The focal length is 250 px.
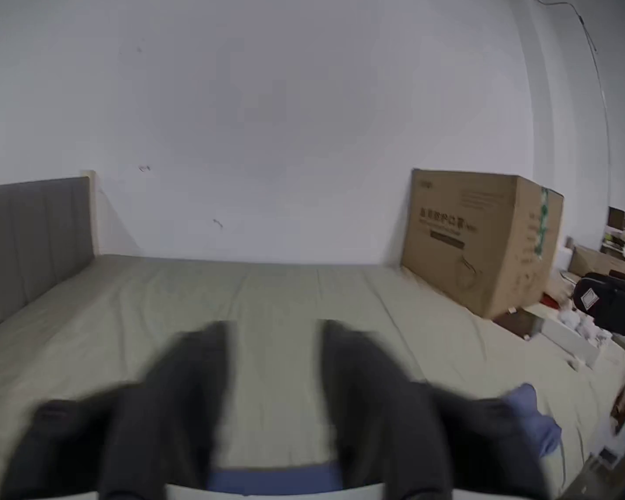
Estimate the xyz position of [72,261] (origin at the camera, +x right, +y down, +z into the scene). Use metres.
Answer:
(-0.884, 0.076, 0.634)

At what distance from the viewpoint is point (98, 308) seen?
53.9 cm

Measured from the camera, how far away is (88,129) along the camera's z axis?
0.703 m

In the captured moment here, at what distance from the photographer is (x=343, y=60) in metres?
0.944

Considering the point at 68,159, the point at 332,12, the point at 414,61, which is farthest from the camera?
the point at 414,61

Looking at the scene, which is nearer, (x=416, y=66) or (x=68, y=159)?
(x=68, y=159)

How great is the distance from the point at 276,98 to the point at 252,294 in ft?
2.640

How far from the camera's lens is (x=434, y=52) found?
104.0cm

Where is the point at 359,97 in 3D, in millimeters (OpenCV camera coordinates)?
(245, -704, 1016)

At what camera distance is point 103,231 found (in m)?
0.858

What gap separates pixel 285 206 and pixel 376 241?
49.1cm

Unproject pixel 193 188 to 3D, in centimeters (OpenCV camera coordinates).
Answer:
(-49.4, -25.3, 93.2)

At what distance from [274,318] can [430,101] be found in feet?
4.312

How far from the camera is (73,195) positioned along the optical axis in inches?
24.42

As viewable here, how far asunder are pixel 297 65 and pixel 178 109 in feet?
1.842

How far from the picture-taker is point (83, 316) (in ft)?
1.573

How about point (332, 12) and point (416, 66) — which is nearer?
point (332, 12)

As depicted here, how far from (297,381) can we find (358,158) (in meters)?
0.965

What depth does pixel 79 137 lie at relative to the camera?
0.699 m

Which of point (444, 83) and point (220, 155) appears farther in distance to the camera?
point (444, 83)

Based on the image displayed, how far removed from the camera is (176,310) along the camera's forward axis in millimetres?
645

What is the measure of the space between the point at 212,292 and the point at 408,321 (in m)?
0.649

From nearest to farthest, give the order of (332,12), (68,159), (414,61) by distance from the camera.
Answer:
(68,159), (332,12), (414,61)
